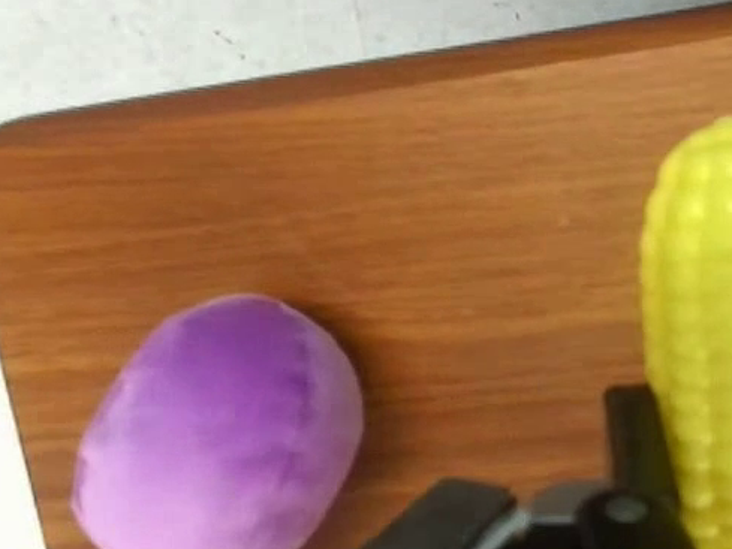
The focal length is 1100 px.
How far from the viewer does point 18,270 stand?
32.3 cm

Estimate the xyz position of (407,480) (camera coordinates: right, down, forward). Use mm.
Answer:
(11, 55, 294)

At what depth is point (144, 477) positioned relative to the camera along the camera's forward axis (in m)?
0.239

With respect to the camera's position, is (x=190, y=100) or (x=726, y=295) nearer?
(x=726, y=295)

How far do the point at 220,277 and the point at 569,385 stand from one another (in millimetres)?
96

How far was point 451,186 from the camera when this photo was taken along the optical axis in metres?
0.273

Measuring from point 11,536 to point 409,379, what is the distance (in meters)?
1.195

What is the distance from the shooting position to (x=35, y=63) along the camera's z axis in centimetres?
121.3

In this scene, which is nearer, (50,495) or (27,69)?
(50,495)

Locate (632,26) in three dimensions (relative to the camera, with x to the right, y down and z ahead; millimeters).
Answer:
(62, -58, 254)

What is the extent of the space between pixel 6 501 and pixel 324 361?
3.945 ft

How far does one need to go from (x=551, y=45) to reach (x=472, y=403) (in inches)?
3.62

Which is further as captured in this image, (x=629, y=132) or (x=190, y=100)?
(x=190, y=100)

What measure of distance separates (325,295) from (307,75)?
0.183ft

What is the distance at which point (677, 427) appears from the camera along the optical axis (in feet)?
0.476

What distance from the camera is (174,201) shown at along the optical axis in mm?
302

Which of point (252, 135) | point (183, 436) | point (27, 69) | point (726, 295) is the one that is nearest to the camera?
point (726, 295)

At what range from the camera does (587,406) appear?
0.890 feet

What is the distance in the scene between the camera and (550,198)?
265 mm

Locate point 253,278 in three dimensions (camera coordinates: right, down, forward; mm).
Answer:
(-28, 1, 298)

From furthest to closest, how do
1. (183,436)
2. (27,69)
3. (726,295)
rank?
1. (27,69)
2. (183,436)
3. (726,295)

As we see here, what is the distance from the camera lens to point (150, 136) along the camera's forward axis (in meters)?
0.300

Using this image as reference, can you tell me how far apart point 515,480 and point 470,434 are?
0.017m
